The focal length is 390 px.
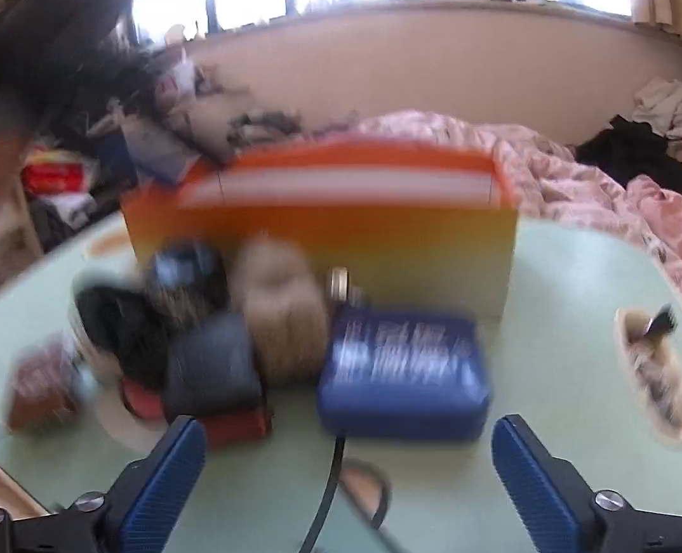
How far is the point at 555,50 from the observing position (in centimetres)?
108.7

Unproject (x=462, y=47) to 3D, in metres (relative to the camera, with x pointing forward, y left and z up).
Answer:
(1.207, -0.430, 0.845)

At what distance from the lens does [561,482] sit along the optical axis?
0.220 ft

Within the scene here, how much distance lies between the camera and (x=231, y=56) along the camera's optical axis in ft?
4.824

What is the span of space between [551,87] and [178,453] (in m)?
1.524

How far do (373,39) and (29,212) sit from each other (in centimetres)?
163.3

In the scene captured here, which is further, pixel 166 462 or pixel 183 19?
pixel 183 19

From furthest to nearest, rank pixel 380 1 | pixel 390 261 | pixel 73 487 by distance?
pixel 380 1 → pixel 390 261 → pixel 73 487

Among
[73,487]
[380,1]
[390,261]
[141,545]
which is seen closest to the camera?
[141,545]

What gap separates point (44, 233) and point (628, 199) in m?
2.035

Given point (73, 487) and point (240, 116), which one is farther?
point (240, 116)

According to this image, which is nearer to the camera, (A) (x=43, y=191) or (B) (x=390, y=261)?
(B) (x=390, y=261)

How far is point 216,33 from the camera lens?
4.783ft

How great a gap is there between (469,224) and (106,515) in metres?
0.200

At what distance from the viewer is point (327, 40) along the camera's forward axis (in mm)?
1340

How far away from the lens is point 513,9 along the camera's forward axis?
42.35 inches

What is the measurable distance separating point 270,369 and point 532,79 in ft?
4.731

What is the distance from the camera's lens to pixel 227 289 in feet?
0.666

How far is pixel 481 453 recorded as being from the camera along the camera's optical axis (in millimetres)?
152

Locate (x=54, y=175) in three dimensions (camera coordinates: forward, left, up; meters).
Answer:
(1.364, 1.260, 0.494)

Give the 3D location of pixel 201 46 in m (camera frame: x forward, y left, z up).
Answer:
(1.485, 0.622, 1.063)

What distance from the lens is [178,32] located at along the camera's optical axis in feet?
4.952

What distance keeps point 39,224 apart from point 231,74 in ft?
3.533
